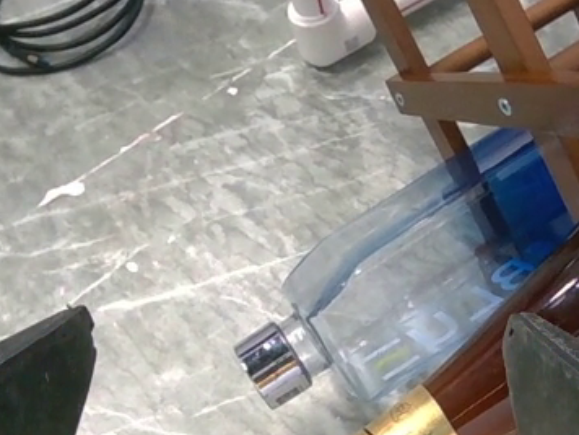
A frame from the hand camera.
Tell me how far into the scene the spot at [277, 21] sits, measured from the camera. Report lengths in centimeters.
Answer:
52.2 cm.
how far is the spot at [478, 8] from the spot at [277, 21] in real life
Report lengths in centimeters.
Answer:
28.7 cm.
Could you check if the spot at [317, 126] is closer to the camera than 20 cm? (yes/no)
Answer:
No.
Which one is closer up, the spot at [478, 8] or the spot at [257, 52]?
Answer:
The spot at [478, 8].
Tell me the distance between the camera and the spot at [0, 176]. Report lengths in centimeters.
Answer:
50.3 cm.
The spot at [446, 258] is how far from the camera, in centimeters?
Answer:
30.7 cm.
i need the depth for the spot at [384, 378]
Report lengths in centimeters.
Answer:
30.2 cm.
